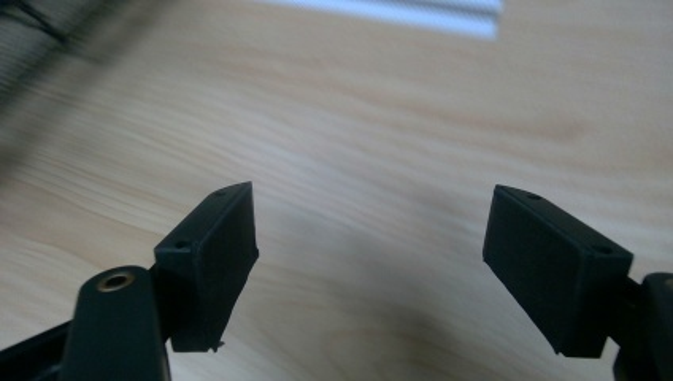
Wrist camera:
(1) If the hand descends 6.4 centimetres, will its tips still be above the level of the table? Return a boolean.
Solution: false
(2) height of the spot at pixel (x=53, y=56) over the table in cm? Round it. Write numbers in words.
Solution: zero centimetres
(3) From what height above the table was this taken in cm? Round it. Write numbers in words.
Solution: fourteen centimetres
